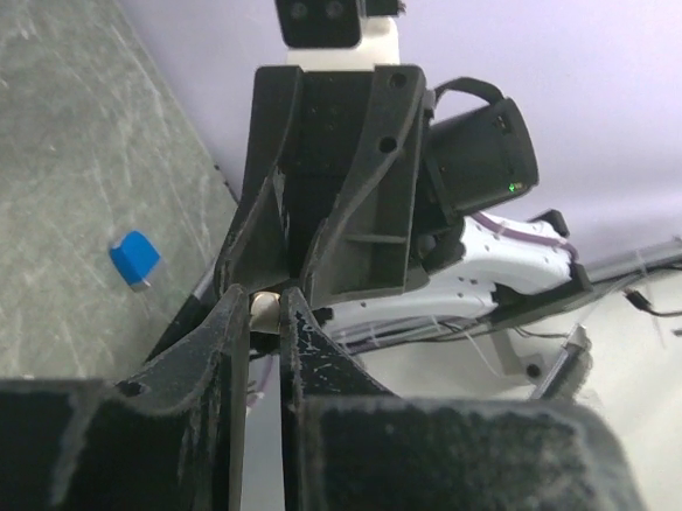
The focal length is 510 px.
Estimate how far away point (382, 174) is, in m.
0.20
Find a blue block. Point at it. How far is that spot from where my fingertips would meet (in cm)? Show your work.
Where the fingertips would meet: at (267, 293), depth ~ 14.9 cm
Blue block: at (136, 257), depth ~ 49.5 cm
Forward = object depth - fingertip depth = 49.5 - 14.9 = 34.6 cm
Right of the fingertips ~ -14.3 cm
Down from the fingertips ~ 0.5 cm
Straight-line distance = sqrt(forward**2 + right**2 + down**2) = sqrt(34.6**2 + (-14.3)**2 + 0.5**2) = 37.4 cm
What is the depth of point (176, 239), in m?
0.60
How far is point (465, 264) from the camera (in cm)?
42.4
